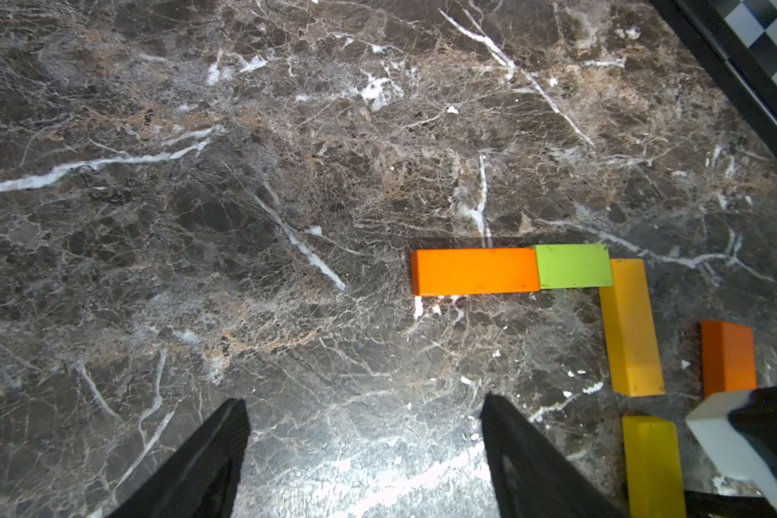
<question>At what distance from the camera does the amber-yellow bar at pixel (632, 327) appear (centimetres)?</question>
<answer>22.3 centimetres</answer>
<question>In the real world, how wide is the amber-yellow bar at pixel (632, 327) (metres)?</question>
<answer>0.034 metres</answer>
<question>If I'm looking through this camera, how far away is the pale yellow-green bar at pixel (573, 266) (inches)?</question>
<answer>8.8 inches</answer>
